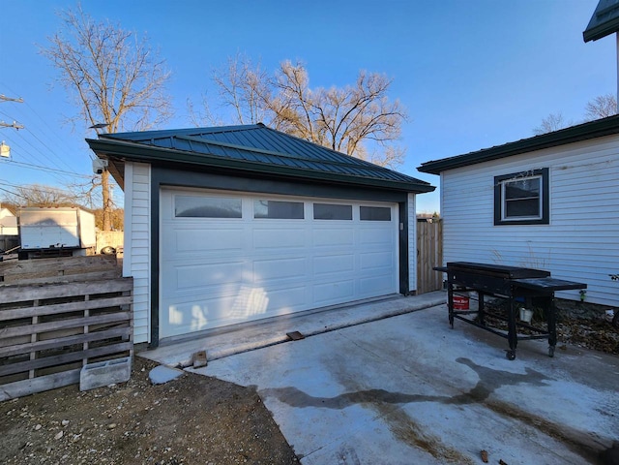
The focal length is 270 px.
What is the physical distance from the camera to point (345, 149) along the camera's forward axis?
20.3 meters

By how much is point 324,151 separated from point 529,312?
4923 millimetres

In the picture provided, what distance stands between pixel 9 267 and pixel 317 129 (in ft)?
61.5

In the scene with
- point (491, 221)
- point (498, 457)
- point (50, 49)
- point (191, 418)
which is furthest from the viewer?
point (50, 49)

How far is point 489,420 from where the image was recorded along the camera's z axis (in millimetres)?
2205

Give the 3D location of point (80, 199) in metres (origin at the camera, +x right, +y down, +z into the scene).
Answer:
(-13.74, -2.00, 16.09)

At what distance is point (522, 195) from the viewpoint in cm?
588

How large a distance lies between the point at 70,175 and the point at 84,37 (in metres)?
7.55

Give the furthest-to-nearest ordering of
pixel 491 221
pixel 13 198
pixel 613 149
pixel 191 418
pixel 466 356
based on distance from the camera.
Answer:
pixel 13 198
pixel 491 221
pixel 613 149
pixel 466 356
pixel 191 418

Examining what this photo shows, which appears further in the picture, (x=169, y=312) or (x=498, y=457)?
(x=169, y=312)

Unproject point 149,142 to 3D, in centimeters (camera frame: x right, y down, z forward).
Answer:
(-214, -120, 358)

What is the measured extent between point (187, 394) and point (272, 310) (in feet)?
7.15

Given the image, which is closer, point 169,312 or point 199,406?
point 199,406

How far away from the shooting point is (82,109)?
14695mm

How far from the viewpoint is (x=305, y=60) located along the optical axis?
17688mm

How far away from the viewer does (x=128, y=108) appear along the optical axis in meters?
15.5

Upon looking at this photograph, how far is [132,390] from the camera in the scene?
106 inches

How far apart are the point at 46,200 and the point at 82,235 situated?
16669 mm

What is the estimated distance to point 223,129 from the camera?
17.3ft

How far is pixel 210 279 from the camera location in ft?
13.7

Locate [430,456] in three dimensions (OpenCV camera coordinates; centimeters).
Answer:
(83, 154, 184)

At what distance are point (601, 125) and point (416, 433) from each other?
19.6ft

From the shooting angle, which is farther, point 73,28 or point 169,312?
point 73,28
